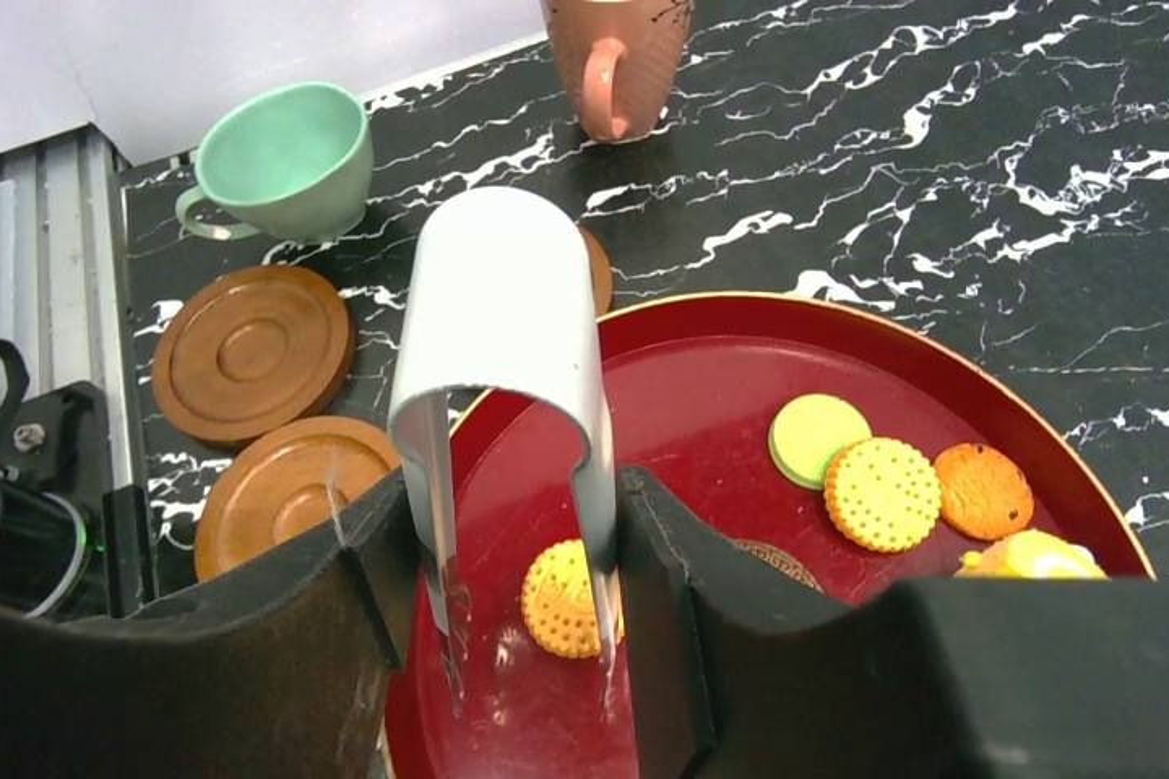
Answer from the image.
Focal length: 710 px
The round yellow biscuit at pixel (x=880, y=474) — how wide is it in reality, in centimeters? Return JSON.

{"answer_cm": 4.8}

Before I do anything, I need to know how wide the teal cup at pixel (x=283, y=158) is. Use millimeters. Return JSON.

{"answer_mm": 94}

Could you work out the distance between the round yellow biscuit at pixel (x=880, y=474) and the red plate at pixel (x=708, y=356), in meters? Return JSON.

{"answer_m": 0.097}

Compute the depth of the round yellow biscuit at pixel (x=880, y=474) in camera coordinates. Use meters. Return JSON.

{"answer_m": 0.296}

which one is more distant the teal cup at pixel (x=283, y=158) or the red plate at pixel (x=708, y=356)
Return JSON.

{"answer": "teal cup"}

